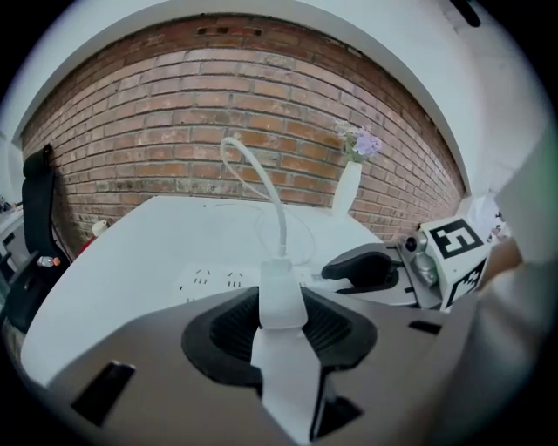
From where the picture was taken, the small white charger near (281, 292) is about ten centimetres away.
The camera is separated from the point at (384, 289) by eleven centimetres.
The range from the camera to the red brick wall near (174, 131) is thirty-two centimetres.
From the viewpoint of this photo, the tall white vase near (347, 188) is forty-three centimetres away.
